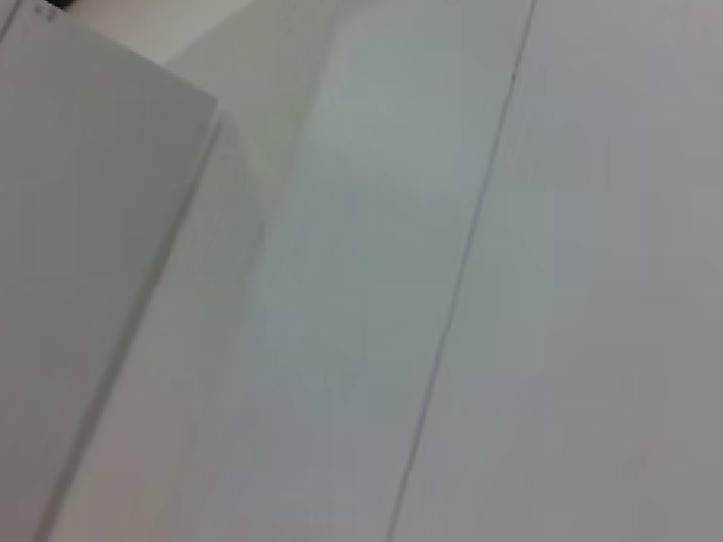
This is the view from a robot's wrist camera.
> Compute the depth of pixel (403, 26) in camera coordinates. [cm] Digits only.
110.3
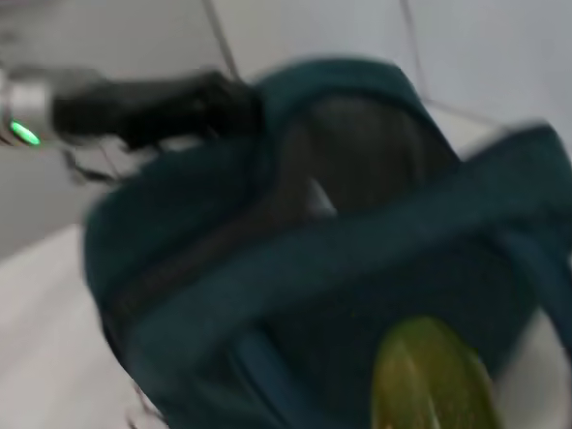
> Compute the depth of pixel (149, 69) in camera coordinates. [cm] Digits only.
142.8
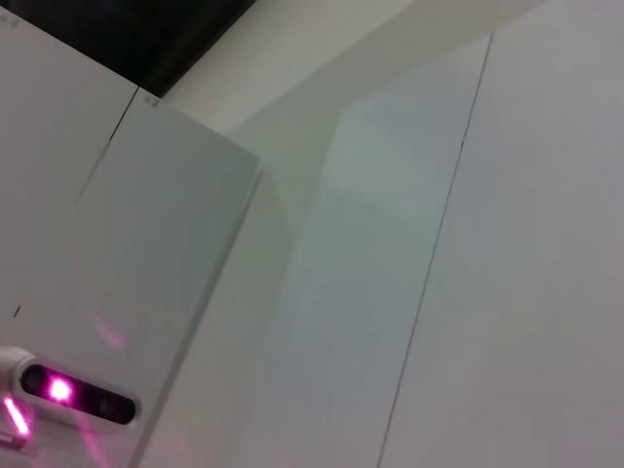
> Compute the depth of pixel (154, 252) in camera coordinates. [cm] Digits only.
148.7
